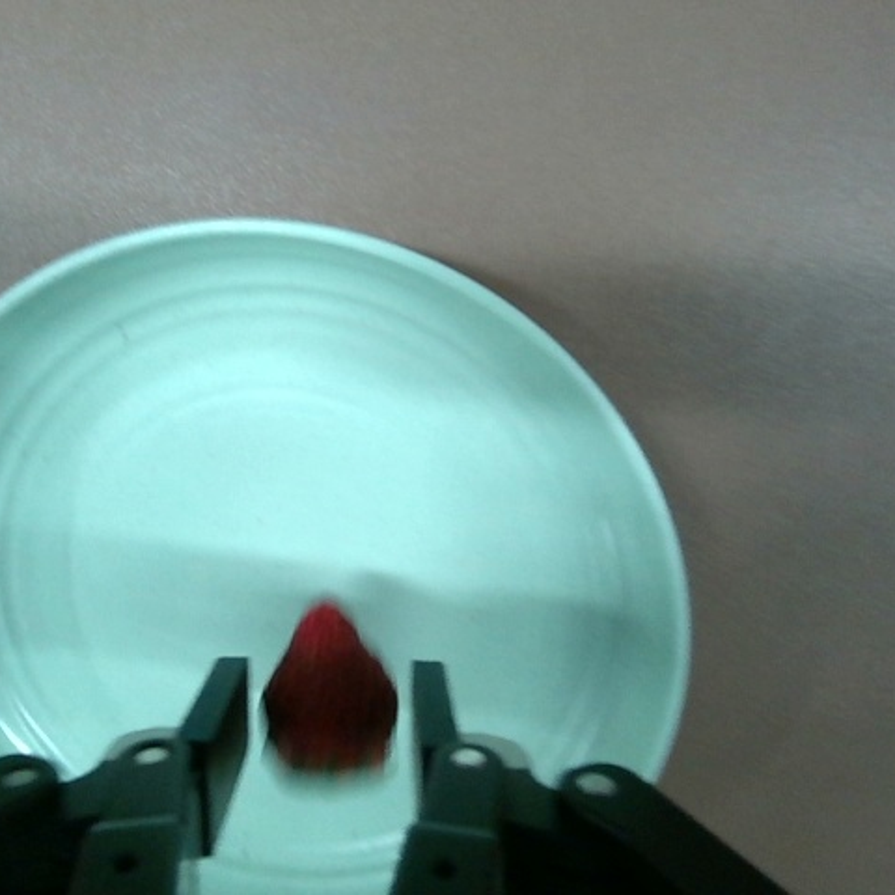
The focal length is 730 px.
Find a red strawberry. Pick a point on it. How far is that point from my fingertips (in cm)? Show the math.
Where the fingertips would meet: at (327, 728), depth ~ 16.4 cm
Red strawberry: at (327, 694), depth ~ 15.5 cm
Forward = object depth - fingertip depth = 15.5 - 16.4 = -0.9 cm
Right of the fingertips ~ 0.0 cm
Down from the fingertips ~ -1.1 cm
Total distance = sqrt(forward**2 + right**2 + down**2) = sqrt((-0.9)**2 + 0.0**2 + (-1.1)**2) = 1.4 cm
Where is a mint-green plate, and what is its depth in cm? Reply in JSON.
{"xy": [211, 424], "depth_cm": 18.2}
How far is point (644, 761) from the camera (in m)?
0.173
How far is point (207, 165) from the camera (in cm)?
17.2
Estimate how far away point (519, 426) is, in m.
0.170
